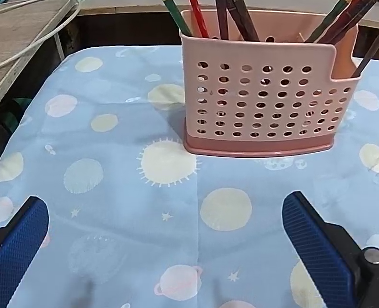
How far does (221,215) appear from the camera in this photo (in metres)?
0.284

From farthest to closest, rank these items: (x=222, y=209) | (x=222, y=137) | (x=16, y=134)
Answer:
(x=16, y=134) → (x=222, y=137) → (x=222, y=209)

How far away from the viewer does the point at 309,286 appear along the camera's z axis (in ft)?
0.770

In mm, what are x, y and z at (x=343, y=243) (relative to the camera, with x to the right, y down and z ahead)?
(49, 29, 81)

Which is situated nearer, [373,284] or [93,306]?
[373,284]

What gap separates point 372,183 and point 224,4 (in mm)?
262

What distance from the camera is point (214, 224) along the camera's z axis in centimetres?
27.9

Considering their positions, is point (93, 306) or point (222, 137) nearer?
point (93, 306)

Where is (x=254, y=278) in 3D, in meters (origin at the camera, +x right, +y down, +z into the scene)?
(0.059, 0.113, 0.244)

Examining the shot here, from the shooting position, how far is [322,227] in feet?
0.296

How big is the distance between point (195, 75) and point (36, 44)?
0.265 metres

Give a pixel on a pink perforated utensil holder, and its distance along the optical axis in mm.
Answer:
(263, 106), 277 mm

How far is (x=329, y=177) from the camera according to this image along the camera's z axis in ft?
1.010

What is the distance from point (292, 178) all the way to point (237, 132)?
82mm

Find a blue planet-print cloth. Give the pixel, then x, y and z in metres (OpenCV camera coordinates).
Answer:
[114, 183], at (-0.079, 0.033, 0.307)

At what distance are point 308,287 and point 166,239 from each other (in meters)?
0.141

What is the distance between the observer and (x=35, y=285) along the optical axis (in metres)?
0.232

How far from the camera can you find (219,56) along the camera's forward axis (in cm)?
23.4

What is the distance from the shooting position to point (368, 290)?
0.194 feet
